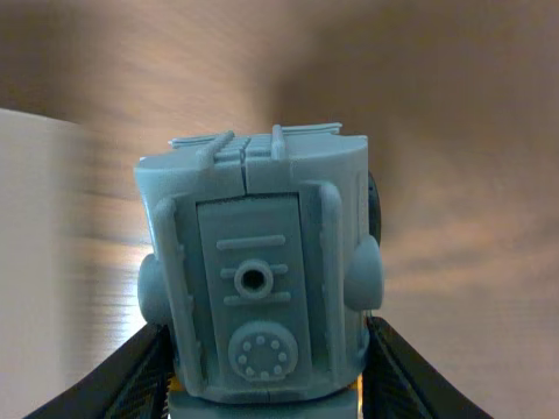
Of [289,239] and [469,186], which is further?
[469,186]

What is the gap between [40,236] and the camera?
19.0 cm

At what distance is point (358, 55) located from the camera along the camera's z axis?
196 millimetres

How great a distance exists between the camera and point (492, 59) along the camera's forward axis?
7.65 inches

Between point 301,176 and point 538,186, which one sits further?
point 538,186

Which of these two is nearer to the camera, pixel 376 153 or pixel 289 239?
pixel 289 239

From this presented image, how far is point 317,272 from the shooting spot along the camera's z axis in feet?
0.257

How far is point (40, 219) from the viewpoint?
0.189m

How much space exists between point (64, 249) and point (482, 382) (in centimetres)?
24.2

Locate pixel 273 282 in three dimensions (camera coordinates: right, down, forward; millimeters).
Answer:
(-1, 15, 76)

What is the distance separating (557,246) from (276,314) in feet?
0.636

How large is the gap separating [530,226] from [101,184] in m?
0.233

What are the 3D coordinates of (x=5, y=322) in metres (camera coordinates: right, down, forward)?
(-0.135, 0.056, 0.180)

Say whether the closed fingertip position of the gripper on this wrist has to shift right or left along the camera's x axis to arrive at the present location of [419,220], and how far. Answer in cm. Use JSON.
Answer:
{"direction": "right", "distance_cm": 7.8}

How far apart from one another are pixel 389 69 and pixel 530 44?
0.071 metres

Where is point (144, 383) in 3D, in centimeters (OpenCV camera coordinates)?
(-2.8, 3.7, 7.8)

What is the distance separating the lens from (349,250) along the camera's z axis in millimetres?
81

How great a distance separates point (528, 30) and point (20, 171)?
0.879ft

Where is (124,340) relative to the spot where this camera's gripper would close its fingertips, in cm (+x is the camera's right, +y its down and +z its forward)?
(-8.7, 4.2, 12.2)

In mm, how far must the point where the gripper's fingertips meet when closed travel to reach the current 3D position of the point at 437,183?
146

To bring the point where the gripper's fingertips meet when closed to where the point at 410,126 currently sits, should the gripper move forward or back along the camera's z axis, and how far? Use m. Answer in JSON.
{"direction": "forward", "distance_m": 0.104}

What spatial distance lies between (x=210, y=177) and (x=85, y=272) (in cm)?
17.4

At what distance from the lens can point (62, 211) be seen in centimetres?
19.6

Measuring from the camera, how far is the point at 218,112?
0.658ft

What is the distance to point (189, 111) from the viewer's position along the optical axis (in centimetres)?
20.1
